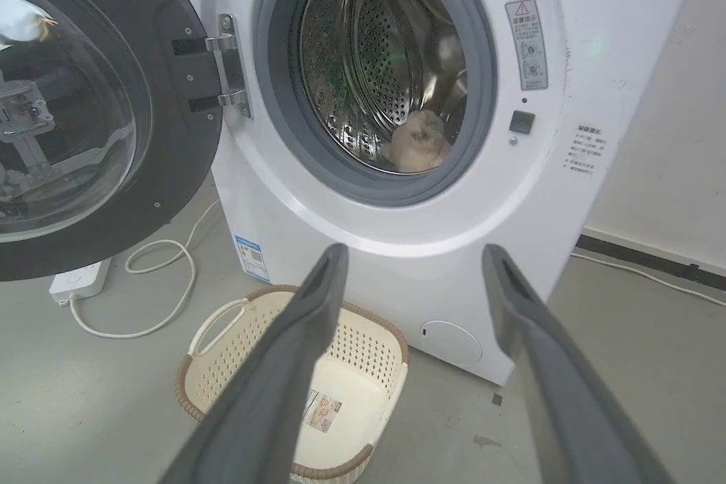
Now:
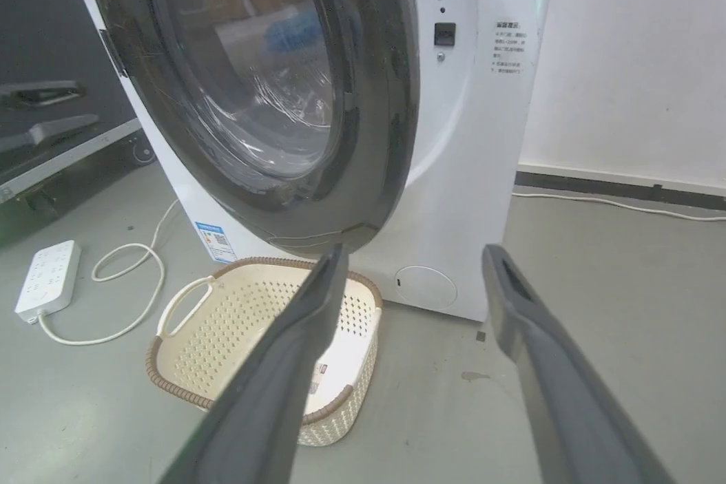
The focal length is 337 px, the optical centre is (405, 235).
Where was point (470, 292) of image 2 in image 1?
[494, 356]
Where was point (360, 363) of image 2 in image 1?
[382, 422]
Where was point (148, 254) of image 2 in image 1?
[182, 253]
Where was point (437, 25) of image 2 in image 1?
[516, 113]
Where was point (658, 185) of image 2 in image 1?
[694, 265]
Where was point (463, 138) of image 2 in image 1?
[521, 219]
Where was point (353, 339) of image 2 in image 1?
[370, 381]
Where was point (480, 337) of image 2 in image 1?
[496, 400]
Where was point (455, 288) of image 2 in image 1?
[481, 350]
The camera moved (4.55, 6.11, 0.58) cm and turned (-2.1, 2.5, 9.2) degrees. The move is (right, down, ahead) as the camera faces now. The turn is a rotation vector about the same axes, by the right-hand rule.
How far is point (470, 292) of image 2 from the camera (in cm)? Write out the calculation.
Match in image 1: (494, 356)
Lens distortion: small
With the camera's turn undone = (494, 356) rotated by (2.1, -2.5, -9.2) degrees = (494, 327)
Shift in y = 327 - 292 = 35 px
Pixels from centre = 327 - 235 = 92 px
Depth = (focal length * move down - pixels from centre * move ahead) / shift = (337 * 6.11 - 92 * 0.58) / 35 = (2059.07 - 53.36) / 35 = 2005.71 / 35 = 57.3 cm
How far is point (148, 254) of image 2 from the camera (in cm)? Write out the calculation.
Match in image 1: (182, 253)
Lens distortion: small
With the camera's turn undone = (182, 253) rotated by (2.1, -2.5, -9.2) degrees = (166, 279)
Shift in y = 279 - 254 = 25 px
Pixels from centre = 279 - 235 = 44 px
Depth = (focal length * move down - pixels from centre * move ahead) / shift = (337 * 6.11 - 44 * 0.58) / 25 = (2059.07 - 25.52) / 25 = 2033.55 / 25 = 81.3 cm
